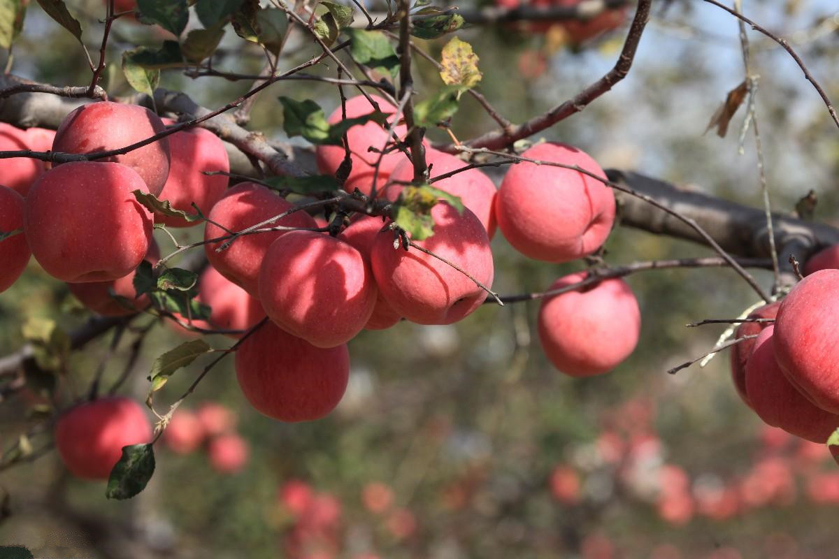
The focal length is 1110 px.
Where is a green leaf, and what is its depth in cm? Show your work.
Pixel: (317, 121)
Endpoints: (284, 118), (386, 122)
Span in pixels = √((386 − 284)² + (122 − 118)²) = 102 px
Physical span ≈ 6.4 cm
Distance = focal length × physical span ÷ span in pixels = 1110 × 6.4 ÷ 102 = 69.6 cm
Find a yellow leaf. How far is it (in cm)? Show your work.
Pixel: (460, 63)
Endpoints: (452, 38), (466, 86)
Span in pixels = √((466 − 452)² + (86 − 38)²) = 50 px
Physical span ≈ 3.7 cm
Distance = focal length × physical span ÷ span in pixels = 1110 × 3.7 ÷ 50 = 82.1 cm
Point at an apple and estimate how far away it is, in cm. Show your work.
Pixel: (87, 222)
Endpoints: (25, 209), (151, 235)
Span in pixels = √((151 − 25)² + (235 − 209)²) = 129 px
Physical span ≈ 8.8 cm
Distance = focal length × physical span ÷ span in pixels = 1110 × 8.8 ÷ 129 = 75.7 cm
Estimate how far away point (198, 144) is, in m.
0.866
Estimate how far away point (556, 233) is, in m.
0.929
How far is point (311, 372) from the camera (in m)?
0.896
